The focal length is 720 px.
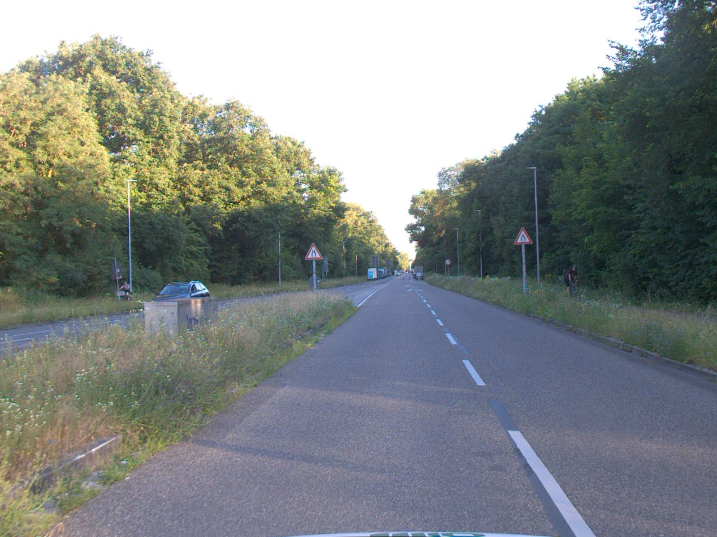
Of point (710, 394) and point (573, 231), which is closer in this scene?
point (710, 394)

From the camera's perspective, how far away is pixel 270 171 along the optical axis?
76.6 metres

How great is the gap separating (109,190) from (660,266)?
4209 cm

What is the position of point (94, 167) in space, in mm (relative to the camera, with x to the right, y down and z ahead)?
(-17448, -6403, 48571)

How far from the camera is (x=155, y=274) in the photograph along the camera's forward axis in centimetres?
5928

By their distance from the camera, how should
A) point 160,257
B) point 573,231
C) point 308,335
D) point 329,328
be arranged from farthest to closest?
point 160,257
point 573,231
point 329,328
point 308,335

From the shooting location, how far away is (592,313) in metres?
19.1

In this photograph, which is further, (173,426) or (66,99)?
(66,99)

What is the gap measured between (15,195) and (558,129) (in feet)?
122

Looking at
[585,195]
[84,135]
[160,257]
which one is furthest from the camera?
[160,257]

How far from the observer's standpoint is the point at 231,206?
75.9 m

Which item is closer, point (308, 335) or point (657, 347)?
point (657, 347)

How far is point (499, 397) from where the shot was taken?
9.13m

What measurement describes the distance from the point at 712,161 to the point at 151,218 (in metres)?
46.2

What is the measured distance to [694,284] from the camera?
2519 centimetres

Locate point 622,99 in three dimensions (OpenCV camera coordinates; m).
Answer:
(9.35, -5.72, 25.25)

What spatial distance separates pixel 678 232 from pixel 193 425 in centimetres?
2320

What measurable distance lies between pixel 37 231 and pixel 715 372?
44.9 m

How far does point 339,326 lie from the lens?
2148cm

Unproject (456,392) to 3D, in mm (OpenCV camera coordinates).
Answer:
(1288, 1545, 9444)

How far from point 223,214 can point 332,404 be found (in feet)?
219

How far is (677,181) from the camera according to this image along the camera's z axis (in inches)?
1042

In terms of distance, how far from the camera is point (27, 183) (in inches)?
1810
